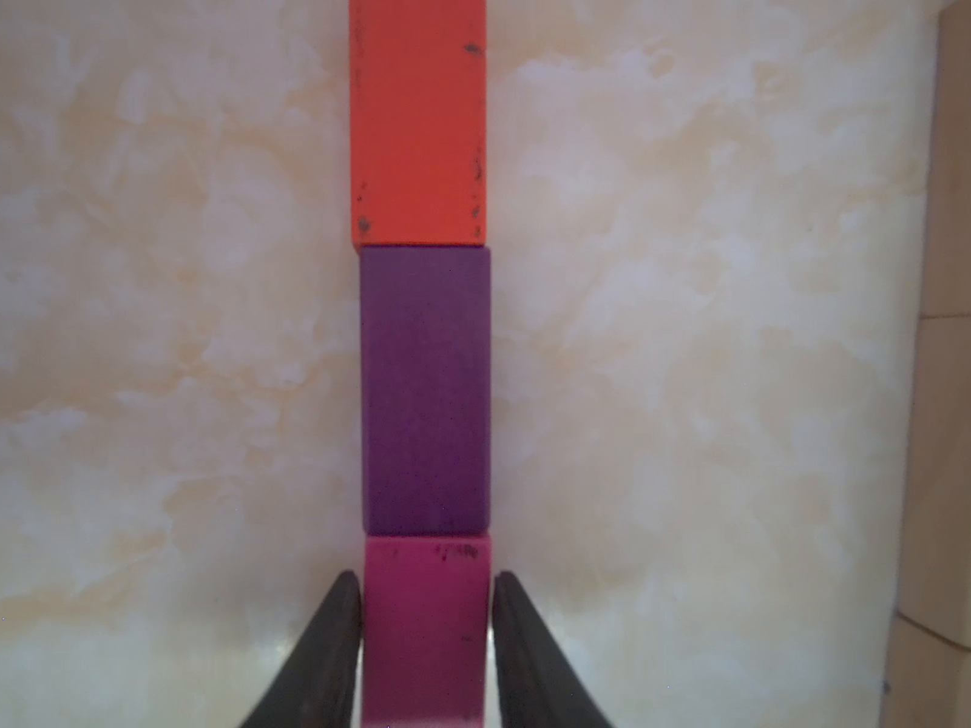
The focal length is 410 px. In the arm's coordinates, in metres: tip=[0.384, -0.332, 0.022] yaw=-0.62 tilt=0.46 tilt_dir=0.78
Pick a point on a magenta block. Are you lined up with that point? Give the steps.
Magenta block: at (424, 636)
Spot straight below the gripper: (426, 591)
Gap right in the picture: about -0.001 m
Gap up in the picture: about -0.006 m
Picture right, in the arm's axes = (cos(yaw), sin(yaw)) = (cos(-0.62), sin(-0.62)) = (0.814, -0.581)
Picture up, in the arm's axes = (-sin(yaw), cos(yaw)) = (0.581, 0.814)
Move = gap right * picture right + gap up * picture up = -0.001 * (0.814, -0.581) + (-0.006) * (0.581, 0.814) = (-0.004, -0.004) m
New position = tip + move = (0.384, -0.332) + (-0.004, -0.004) = (0.380, -0.336) m
Length of the move = sqrt((-0.004)^2 + (-0.004)^2) = 0.006 m
Lined up (within 0.02 m)? 0.006 < 0.02, so yes
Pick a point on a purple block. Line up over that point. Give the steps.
Purple block: at (424, 390)
Spot straight below the gripper: (426, 591)
Gap right in the picture: about -0.001 m
Gap up in the picture: about 0.045 m
Picture right, in the arm's axes = (cos(yaw), sin(yaw)) = (cos(-0.62), sin(-0.62)) = (0.814, -0.581)
Picture up, in the arm's axes = (-sin(yaw), cos(yaw)) = (0.581, 0.814)
Move = gap right * picture right + gap up * picture up = -0.001 * (0.814, -0.581) + 0.045 * (0.581, 0.814) = (0.025, 0.037) m
New position = tip + move = (0.384, -0.332) + (0.025, 0.037) = (0.409, -0.295) m
Length of the move = sqrt(0.025^2 + 0.037^2) = 0.045 m
Lined up before the move (within 0.02 m)? 0.045 >= 0.02, so no
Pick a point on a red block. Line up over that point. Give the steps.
Red block: at (417, 119)
Spot straight below the gripper: (426, 591)
Gap right in the picture: about -0.003 m
Gap up in the picture: about 0.099 m
Picture right, in the arm's axes = (cos(yaw), sin(yaw)) = (cos(-0.62), sin(-0.62)) = (0.814, -0.581)
Picture up, in the arm's axes = (-sin(yaw), cos(yaw)) = (0.581, 0.814)
Move = gap right * picture right + gap up * picture up = -0.003 * (0.814, -0.581) + 0.099 * (0.581, 0.814) = (0.055, 0.082) m
New position = tip + move = (0.384, -0.332) + (0.055, 0.082) = (0.439, -0.250) m
Length of the move = sqrt(0.055^2 + 0.082^2) = 0.099 m
Lined up before the move (within 0.02 m)? 0.099 >= 0.02, so no
